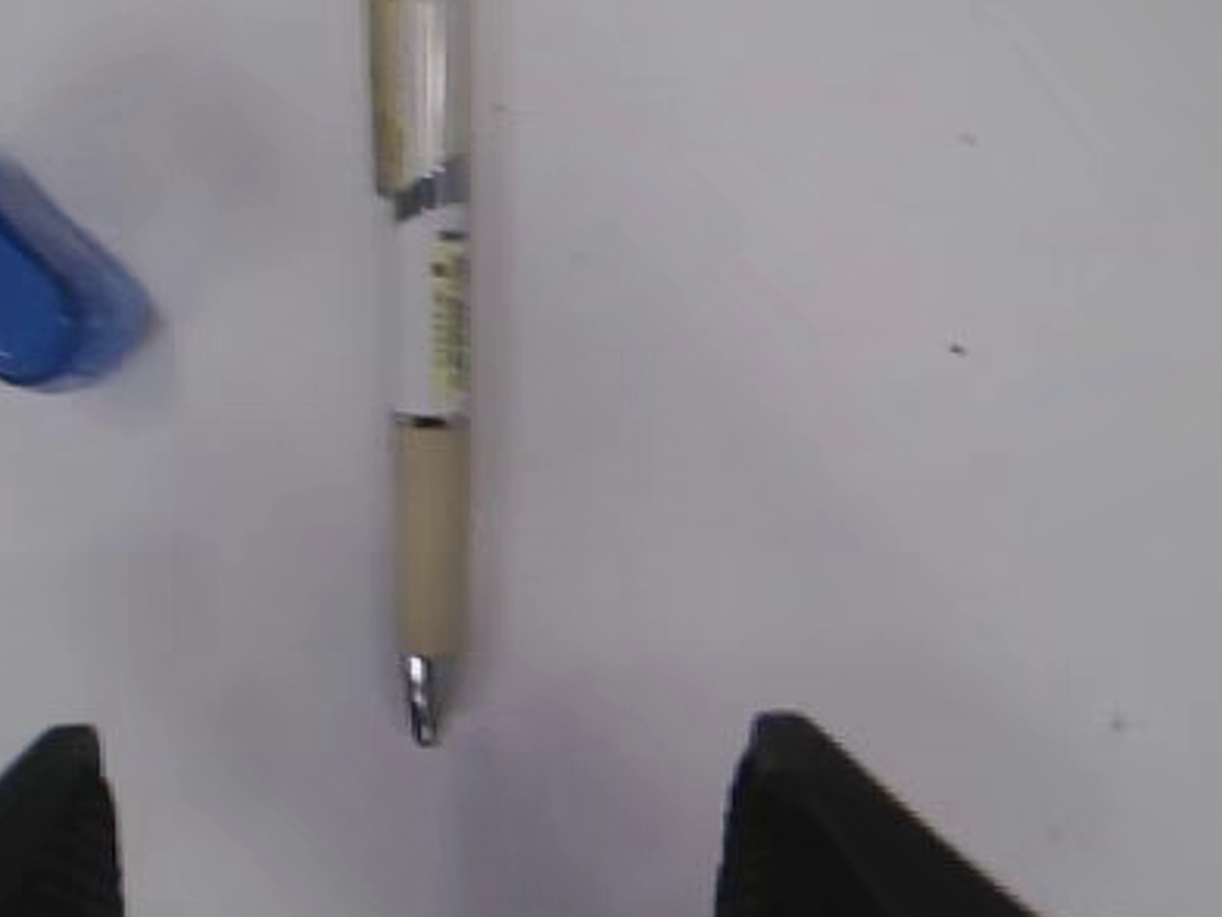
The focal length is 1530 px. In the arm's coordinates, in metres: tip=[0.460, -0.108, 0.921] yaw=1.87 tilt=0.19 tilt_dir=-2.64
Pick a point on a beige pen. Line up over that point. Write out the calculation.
Beige pen: at (422, 344)
Spot straight below the gripper: (429, 417)
Gap right in the picture ~ -0.002 m
Gap up in the picture ~ 0.012 m
Picture right, in the arm's axes = (cos(yaw), sin(yaw)) = (cos(1.87), sin(1.87)) = (-0.295, 0.956)
Picture up, in the arm's axes = (-sin(yaw), cos(yaw)) = (-0.956, -0.295)
Move = gap right * picture right + gap up * picture up = -0.002 * (-0.295, 0.956) + 0.012 * (-0.956, -0.295) = (-0.011, -0.005) m
Target = tip + move = (0.460, -0.108) + (-0.011, -0.005) = (0.449, -0.113) m
Length of the move = sqrt((-0.011)**2 + (-0.005)**2) = 0.012 m
Lined up before moving (within 0.02 m)? 0.012 < 0.02, so yes
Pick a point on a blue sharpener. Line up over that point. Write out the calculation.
Blue sharpener: at (7, 266)
Spot straight below the gripper: (429, 417)
Gap right in the picture ~ -0.059 m
Gap up in the picture ~ 0.027 m
Picture right, in the arm's axes = (cos(yaw), sin(yaw)) = (cos(1.87), sin(1.87)) = (-0.295, 0.956)
Picture up, in the arm's axes = (-sin(yaw), cos(yaw)) = (-0.956, -0.295)
Move = gap right * picture right + gap up * picture up = -0.059 * (-0.295, 0.956) + 0.027 * (-0.956, -0.295) = (-0.008, -0.064) m
Target = tip + move = (0.460, -0.108) + (-0.008, -0.064) = (0.452, -0.172) m
Length of the move = sqrt((-0.008)**2 + (-0.064)**2) = 0.064 m
Lined up before moving (within 0.02 m)? 0.064 >= 0.02, so no
